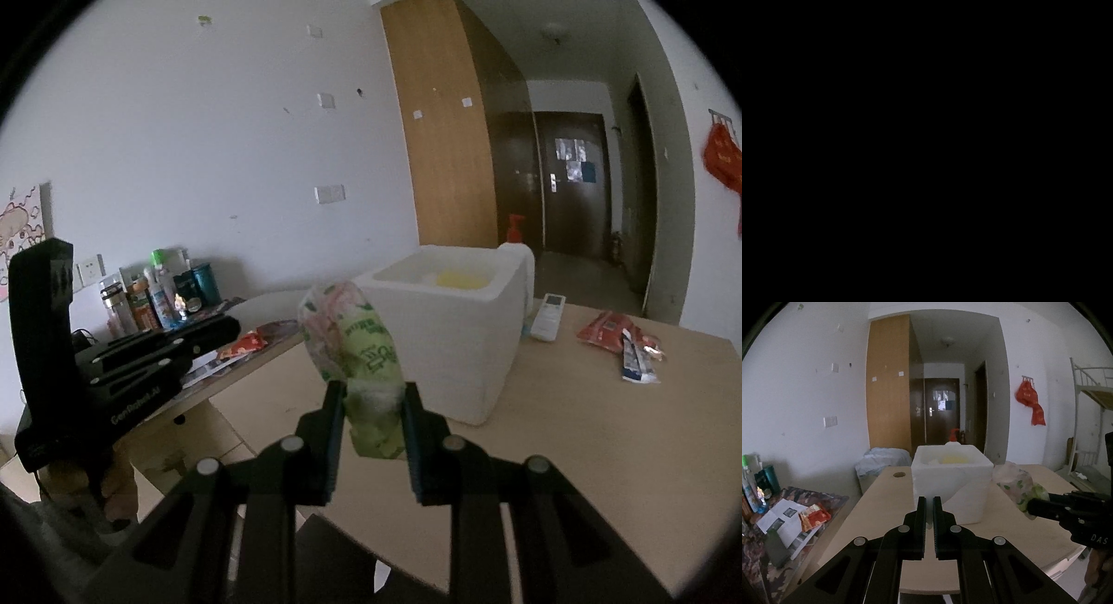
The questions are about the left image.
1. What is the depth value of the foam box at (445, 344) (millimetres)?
270 mm
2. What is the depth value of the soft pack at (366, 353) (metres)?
0.118 m
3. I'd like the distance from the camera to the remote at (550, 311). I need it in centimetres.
46.6 cm
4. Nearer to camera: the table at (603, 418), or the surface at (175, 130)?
The table at (603, 418)
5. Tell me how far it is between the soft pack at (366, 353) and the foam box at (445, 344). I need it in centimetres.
17.0 cm
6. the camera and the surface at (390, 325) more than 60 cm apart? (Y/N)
N
